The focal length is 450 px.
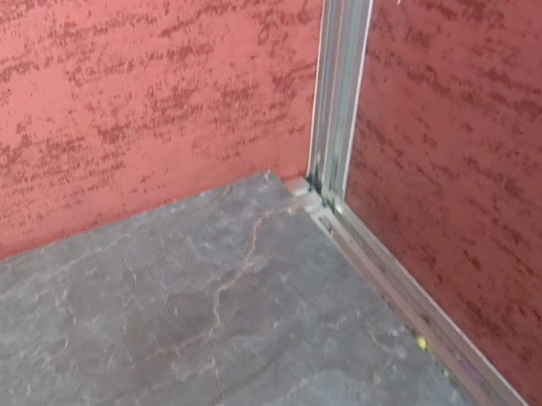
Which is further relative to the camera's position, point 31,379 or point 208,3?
point 208,3

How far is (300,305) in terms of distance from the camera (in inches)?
17.98

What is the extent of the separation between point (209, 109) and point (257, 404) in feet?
0.94

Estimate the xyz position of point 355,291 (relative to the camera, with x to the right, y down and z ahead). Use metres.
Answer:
(0.071, 0.078, 0.473)

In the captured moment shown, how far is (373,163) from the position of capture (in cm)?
56.0

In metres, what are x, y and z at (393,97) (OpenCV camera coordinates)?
(0.107, -0.095, 0.503)

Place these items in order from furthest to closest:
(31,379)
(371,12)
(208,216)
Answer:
(208,216) > (371,12) > (31,379)

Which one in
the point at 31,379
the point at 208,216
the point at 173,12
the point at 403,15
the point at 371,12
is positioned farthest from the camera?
the point at 208,216

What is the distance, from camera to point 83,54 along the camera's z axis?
402 mm

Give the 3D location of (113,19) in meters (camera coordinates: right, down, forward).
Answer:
(-0.145, -0.161, 0.399)

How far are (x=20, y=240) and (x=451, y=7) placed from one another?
18.41 inches

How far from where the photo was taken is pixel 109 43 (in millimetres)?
410

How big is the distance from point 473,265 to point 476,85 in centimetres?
14.7

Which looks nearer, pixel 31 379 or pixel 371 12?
pixel 31 379

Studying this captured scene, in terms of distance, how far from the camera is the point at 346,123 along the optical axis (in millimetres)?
566

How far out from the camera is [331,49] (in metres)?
0.52

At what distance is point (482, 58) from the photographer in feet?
1.33

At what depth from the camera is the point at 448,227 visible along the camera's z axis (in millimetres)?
486

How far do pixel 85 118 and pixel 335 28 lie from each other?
0.879ft

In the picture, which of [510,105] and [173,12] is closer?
[510,105]

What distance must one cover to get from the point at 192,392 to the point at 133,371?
5.6 centimetres

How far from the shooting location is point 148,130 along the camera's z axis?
484 millimetres

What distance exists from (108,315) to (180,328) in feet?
0.25
